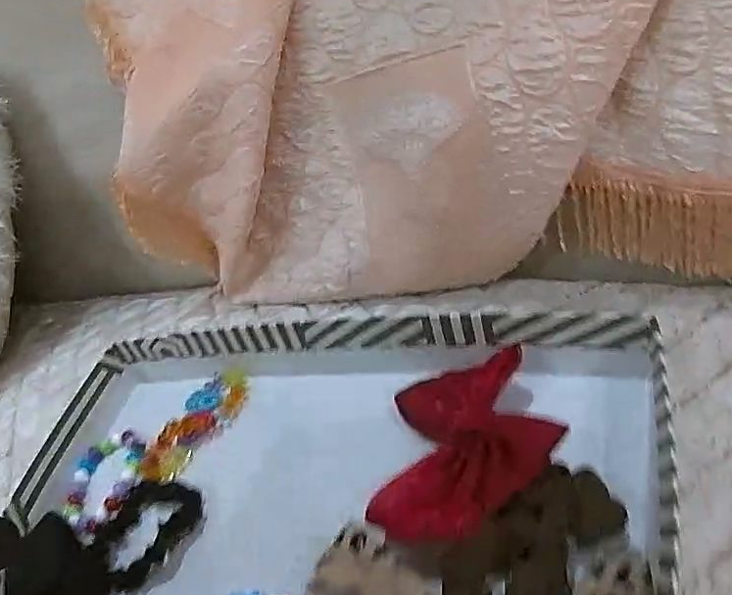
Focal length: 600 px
- Tell me the distance between the camera and the striped-rim white tray at [382, 333]. No need to be exact.
- 30 cm.
- Tell me the distance between the camera and the red bow at [470, 454]. No need to be exact.
- 23 cm.
- Tell me the distance between the camera and the black scrunchie at [157, 542]. No need to be exact.
- 26 cm.
- Tell me the distance between the camera and the surface at [356, 178]. No need to be exact.
- 36 cm.
- Tell me the distance between the camera and the surface at [386, 8]. No need to be exact.
- 30 cm.
- Tell me the distance between the camera and the peach fringed blanket at [598, 13]. No need to be exact.
- 24 cm.
- Checking: how far is the surface at [154, 375] from my camera right now? No need to be exact.
- 38 cm.
- What's the 3D distance the black scrunchie at [157, 542] to the red bow at [470, 454]? No need to be exact.
- 15 cm.
